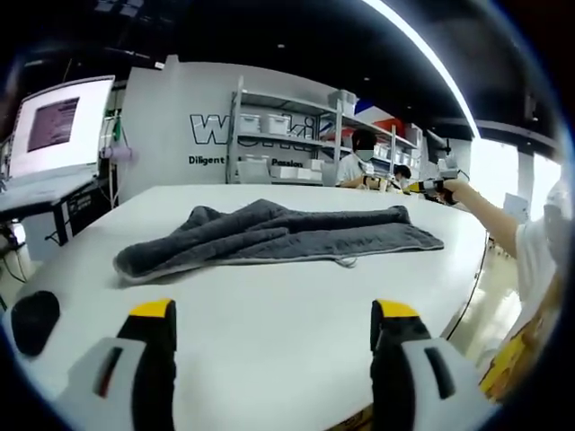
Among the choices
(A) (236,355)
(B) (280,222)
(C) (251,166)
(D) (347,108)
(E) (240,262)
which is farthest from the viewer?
(D) (347,108)

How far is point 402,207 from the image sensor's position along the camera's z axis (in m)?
0.549

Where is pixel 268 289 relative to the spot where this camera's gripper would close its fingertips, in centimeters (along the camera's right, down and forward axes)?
(-1.3, 3.6, 8.7)

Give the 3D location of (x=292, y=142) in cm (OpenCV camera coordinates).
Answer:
(18.3, -120.5, 292.1)

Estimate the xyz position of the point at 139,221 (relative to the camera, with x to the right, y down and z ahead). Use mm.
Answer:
(-362, 13, 386)

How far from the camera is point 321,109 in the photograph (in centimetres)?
249.4

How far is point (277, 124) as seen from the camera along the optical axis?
2117 mm

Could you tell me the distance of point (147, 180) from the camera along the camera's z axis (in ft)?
7.083

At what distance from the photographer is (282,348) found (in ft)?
0.427

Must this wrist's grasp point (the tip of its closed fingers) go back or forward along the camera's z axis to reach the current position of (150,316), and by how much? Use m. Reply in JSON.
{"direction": "back", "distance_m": 0.052}

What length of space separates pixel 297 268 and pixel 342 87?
13.090ft

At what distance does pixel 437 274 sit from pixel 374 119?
4633mm

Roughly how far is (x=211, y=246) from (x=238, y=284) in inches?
2.61

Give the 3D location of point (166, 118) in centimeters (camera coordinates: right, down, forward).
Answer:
(-160.5, -136.5, 204.0)

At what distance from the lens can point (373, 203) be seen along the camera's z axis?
2.785 ft

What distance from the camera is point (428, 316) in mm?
148

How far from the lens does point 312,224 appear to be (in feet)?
1.275

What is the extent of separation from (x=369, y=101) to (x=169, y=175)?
432.6cm

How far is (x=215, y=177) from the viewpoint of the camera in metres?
2.644

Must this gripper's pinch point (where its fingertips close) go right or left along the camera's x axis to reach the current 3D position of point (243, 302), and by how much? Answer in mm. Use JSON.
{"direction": "left", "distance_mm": 38}

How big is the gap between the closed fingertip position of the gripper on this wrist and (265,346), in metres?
0.060

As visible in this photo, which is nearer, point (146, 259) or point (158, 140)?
point (146, 259)

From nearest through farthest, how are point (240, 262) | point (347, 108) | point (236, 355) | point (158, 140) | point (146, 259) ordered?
point (236, 355)
point (146, 259)
point (240, 262)
point (158, 140)
point (347, 108)

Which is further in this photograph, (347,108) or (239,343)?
(347,108)

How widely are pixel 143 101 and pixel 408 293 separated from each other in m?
3.103

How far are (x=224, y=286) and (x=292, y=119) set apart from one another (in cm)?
314.8

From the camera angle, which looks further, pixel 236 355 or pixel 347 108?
pixel 347 108
